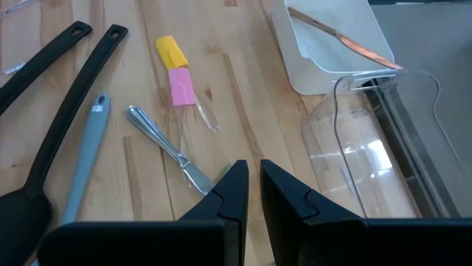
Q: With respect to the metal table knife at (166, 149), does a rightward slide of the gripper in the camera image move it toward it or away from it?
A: Away from it.
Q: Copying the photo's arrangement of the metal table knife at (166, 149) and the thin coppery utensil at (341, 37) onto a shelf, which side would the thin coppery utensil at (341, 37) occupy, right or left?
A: Right.
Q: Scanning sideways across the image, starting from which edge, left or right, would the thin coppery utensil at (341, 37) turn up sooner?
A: Right.
